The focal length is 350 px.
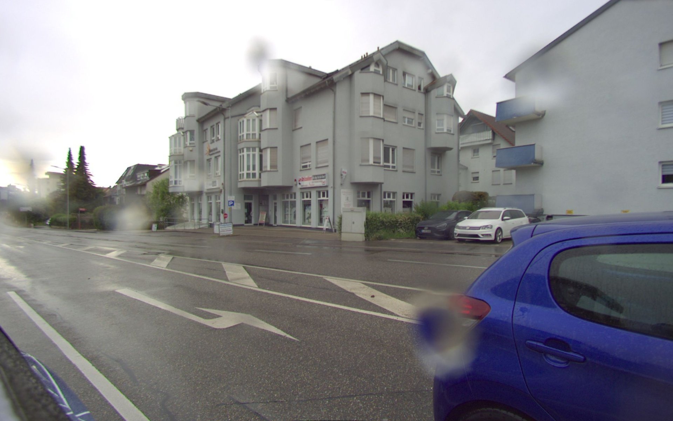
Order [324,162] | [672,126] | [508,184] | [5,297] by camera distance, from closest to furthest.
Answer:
[5,297] → [672,126] → [324,162] → [508,184]

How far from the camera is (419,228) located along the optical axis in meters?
16.7

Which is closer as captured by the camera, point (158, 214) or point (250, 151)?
point (250, 151)

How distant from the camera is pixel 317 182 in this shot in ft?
76.2

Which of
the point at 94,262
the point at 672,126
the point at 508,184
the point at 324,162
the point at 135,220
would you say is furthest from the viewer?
the point at 135,220

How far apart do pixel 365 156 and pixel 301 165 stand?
212 inches

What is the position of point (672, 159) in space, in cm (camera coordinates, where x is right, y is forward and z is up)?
(1501, 1537, 214)

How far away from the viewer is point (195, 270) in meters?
9.22

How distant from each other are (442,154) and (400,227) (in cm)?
1280

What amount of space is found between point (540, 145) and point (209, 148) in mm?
25575

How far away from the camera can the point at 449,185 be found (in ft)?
96.4

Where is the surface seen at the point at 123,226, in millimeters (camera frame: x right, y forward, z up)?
(-22246, 37519, -1773)

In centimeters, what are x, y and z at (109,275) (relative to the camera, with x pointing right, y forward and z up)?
(-548, 863, -159)

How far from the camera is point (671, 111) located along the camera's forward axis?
15594 millimetres

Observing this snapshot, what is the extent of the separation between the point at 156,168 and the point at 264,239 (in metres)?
59.7

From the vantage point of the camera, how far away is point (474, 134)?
1536 inches

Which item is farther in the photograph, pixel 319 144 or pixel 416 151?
pixel 416 151

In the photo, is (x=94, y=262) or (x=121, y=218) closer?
(x=94, y=262)

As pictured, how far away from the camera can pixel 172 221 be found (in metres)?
40.7

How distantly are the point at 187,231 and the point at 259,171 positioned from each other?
8007 millimetres

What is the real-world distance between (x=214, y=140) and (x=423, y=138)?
17610mm

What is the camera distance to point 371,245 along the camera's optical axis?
54.4ft

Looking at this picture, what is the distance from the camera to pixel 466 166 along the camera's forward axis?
40.5 m
